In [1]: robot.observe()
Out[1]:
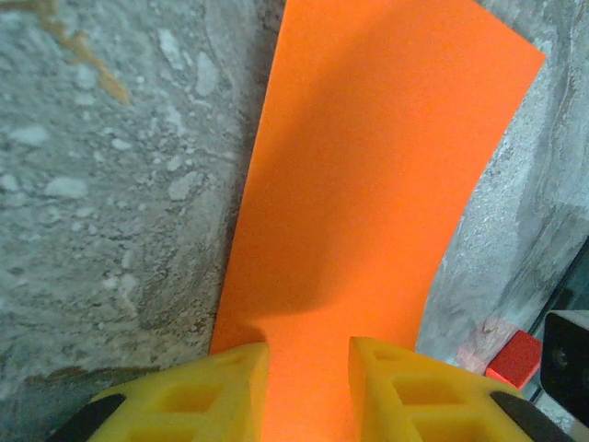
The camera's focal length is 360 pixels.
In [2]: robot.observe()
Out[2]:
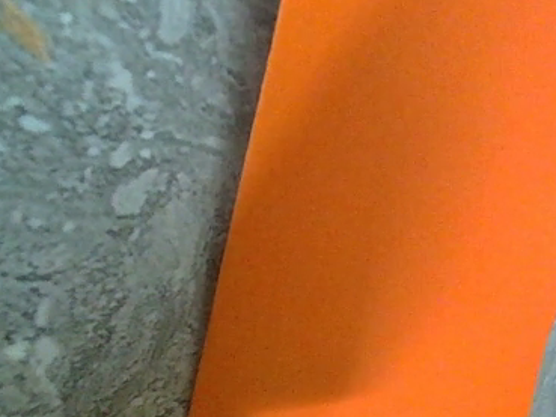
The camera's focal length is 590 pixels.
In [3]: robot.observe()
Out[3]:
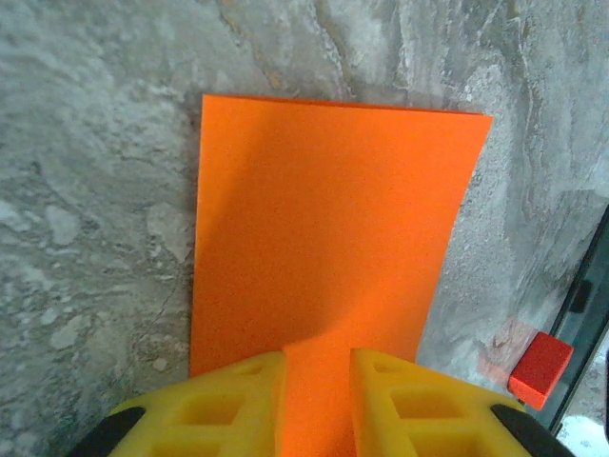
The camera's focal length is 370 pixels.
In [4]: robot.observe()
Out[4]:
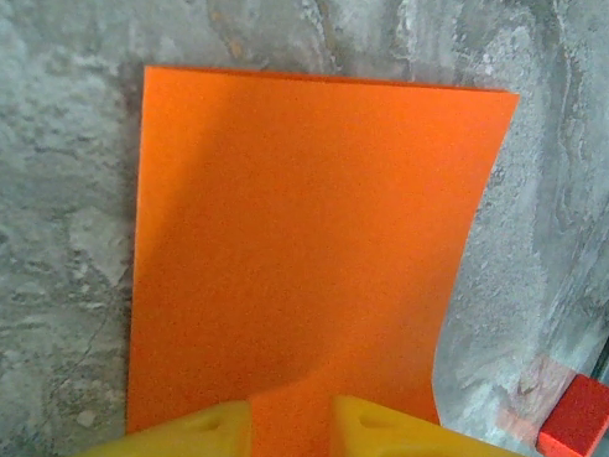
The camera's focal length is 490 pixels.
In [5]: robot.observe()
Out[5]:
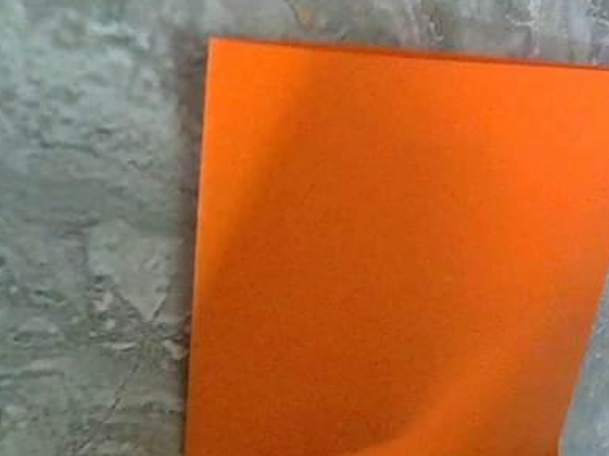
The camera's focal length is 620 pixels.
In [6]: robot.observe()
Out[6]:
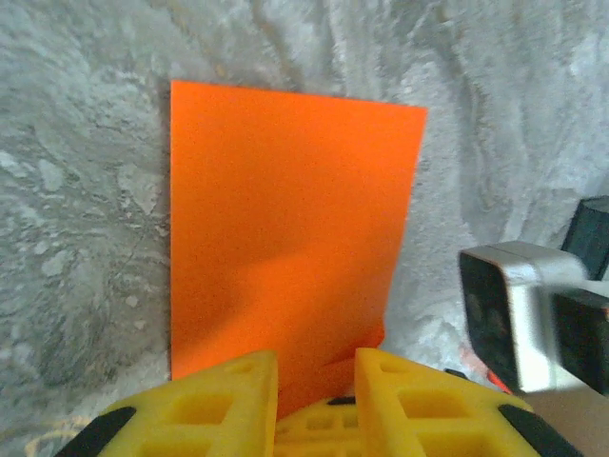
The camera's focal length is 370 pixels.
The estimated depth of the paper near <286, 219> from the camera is 106 mm.
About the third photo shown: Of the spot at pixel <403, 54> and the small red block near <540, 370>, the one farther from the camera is the small red block near <540, 370>.
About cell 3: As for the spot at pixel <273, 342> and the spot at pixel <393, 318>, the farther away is the spot at pixel <393, 318>.
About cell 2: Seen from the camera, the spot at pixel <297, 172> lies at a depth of 69 mm.
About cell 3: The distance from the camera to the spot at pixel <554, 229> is 244 mm.
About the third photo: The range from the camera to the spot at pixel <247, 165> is 64 mm.
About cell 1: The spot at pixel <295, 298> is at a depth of 89 mm.
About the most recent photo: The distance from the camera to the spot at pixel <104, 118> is 68 mm.
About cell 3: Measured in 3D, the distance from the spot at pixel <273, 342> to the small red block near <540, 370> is 338 mm.
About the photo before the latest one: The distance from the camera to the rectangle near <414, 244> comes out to 82 mm.
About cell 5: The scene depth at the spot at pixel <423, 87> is 73 mm.
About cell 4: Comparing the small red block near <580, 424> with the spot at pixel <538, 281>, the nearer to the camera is the spot at pixel <538, 281>.
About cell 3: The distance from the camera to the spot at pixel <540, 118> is 154 mm.
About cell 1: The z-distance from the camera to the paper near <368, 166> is 83 mm.
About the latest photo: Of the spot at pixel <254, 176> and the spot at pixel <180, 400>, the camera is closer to the spot at pixel <180, 400>.
